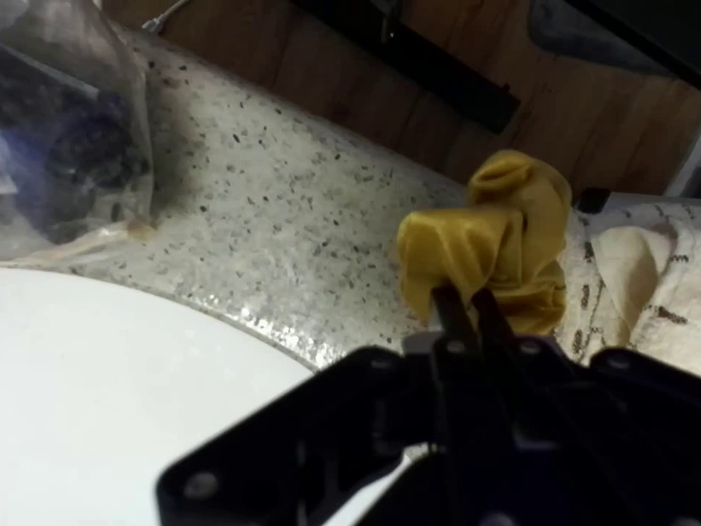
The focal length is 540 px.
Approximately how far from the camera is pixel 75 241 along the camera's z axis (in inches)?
7.10

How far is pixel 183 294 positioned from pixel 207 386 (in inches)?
2.06

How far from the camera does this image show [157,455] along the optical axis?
0.931 ft

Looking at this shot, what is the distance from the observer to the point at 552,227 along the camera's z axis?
163 millimetres

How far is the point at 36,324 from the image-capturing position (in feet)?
0.836

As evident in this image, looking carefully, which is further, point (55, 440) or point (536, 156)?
point (536, 156)

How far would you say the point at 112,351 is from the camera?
25.8cm

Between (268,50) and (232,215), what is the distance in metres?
0.892

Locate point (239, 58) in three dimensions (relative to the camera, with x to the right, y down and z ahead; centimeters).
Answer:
(-21.1, -39.1, 103.2)

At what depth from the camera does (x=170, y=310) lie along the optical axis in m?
0.244

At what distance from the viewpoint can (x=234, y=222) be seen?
9.16 inches

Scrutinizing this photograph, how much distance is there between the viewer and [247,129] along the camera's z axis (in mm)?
226

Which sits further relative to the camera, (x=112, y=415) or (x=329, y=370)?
(x=112, y=415)

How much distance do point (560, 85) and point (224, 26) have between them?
645mm

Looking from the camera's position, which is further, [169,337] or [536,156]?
[536,156]

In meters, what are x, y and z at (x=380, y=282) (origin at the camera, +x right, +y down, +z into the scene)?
(0.013, 0.009, 0.238)

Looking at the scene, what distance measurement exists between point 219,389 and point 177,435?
0.137 ft
